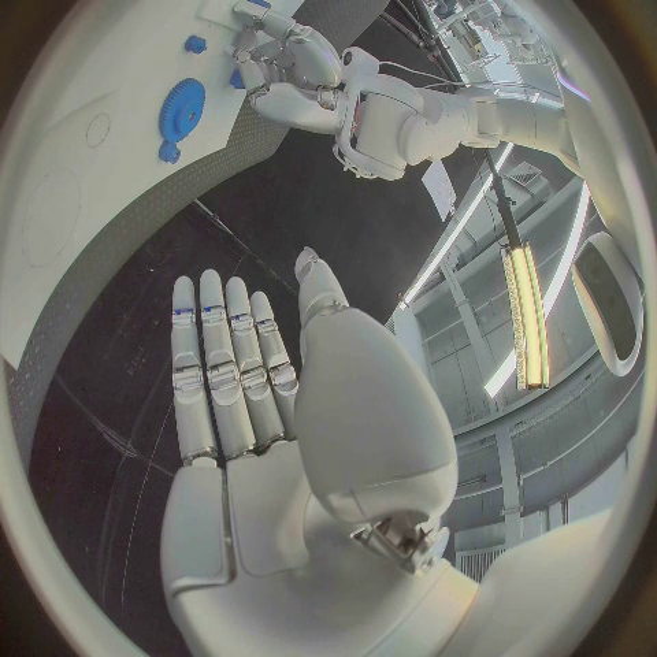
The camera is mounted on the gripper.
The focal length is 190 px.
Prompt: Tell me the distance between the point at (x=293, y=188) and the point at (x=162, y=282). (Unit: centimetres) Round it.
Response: 68

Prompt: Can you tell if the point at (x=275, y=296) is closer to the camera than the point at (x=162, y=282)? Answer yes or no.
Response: no

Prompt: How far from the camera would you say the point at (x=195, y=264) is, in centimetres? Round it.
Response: 65

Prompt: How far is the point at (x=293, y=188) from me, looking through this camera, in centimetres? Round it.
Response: 81

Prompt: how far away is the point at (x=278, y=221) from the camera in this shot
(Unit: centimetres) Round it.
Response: 86

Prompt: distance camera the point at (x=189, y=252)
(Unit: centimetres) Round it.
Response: 64

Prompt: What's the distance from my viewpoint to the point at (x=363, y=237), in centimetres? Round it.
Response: 99

